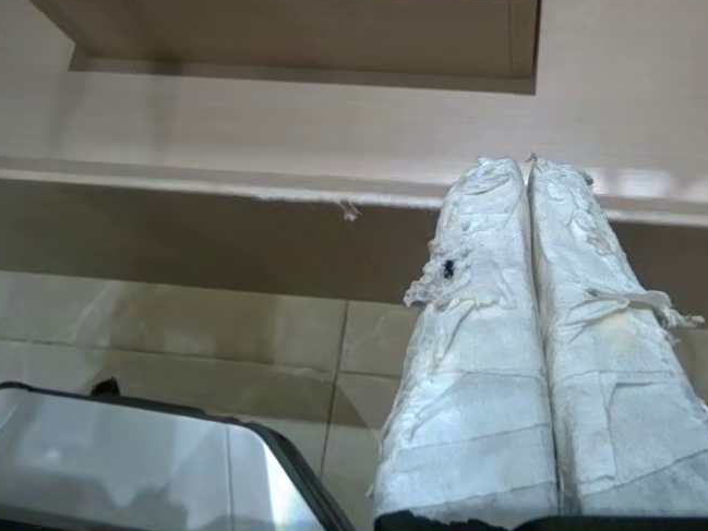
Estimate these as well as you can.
1. Say which is nearer to the lens: the surface at (42, 347) or the surface at (294, 528). Tell me briefly.
The surface at (294, 528).
2. What's the distance to the surface at (647, 253) from the camera position (meters)? Answer in a sentence.
The camera is 0.374 meters from the surface at (647, 253).
3. What is the distance between the camera and the surface at (215, 251) (meters)? Answer in a sentence.
The camera is 0.494 meters from the surface at (215, 251).
4. How far from the surface at (139, 310) is the surface at (215, 251) (meters)? Tell me briefly.
Roughly 0.431 meters in a straight line.
